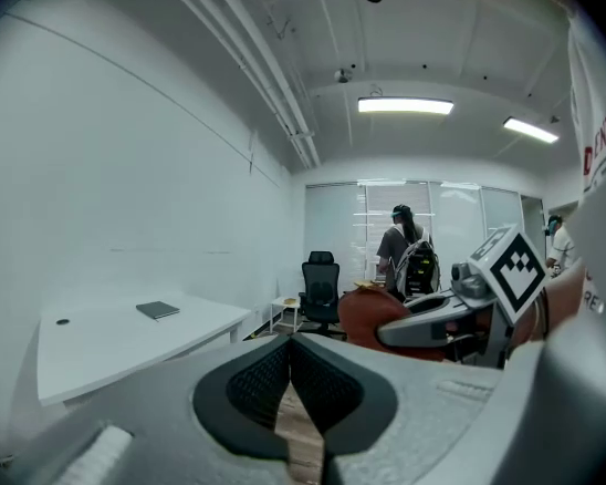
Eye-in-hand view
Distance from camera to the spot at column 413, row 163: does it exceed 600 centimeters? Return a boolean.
false
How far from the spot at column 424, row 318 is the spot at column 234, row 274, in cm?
About 162.5 centimeters.
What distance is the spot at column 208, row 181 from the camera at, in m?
It's about 1.235 meters away.
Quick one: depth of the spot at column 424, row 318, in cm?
That's 14.3 centimeters.
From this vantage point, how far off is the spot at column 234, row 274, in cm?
154.2 centimeters or so.
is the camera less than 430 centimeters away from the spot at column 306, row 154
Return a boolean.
true
